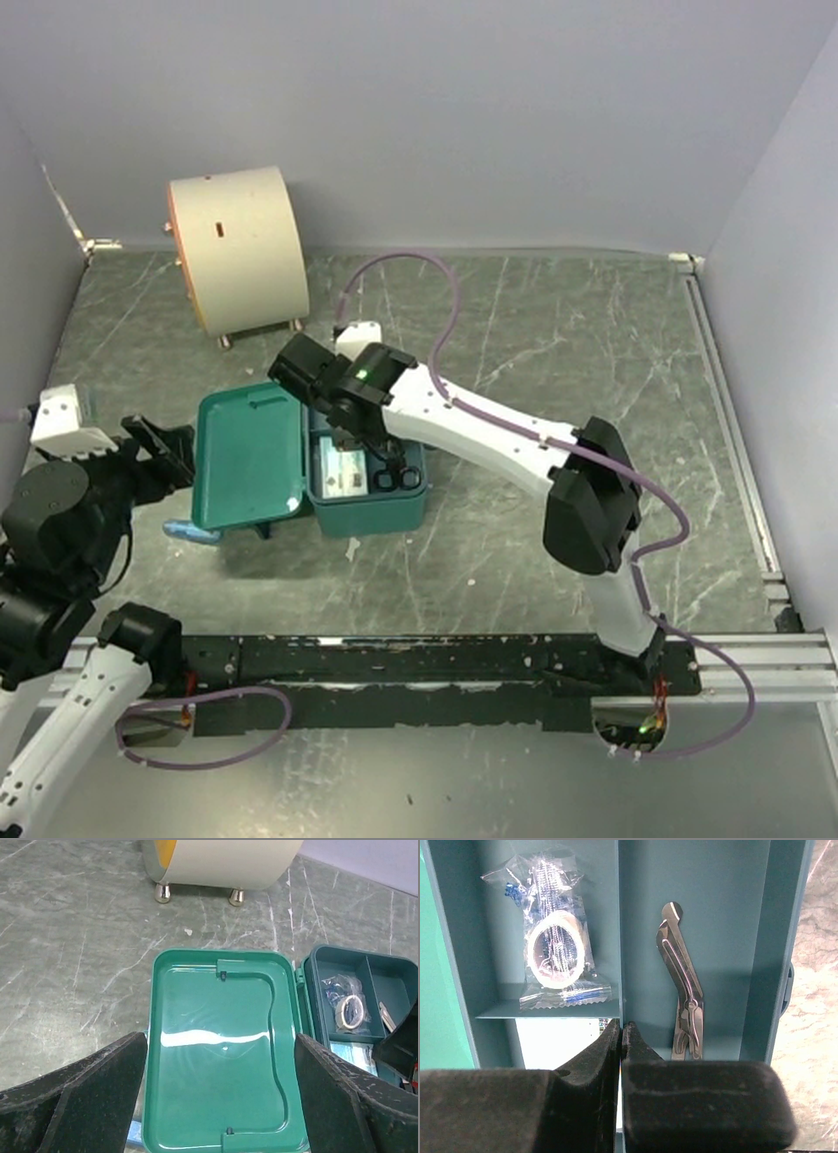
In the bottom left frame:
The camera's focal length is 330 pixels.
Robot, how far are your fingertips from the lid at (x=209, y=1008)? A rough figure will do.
It's 22 cm.
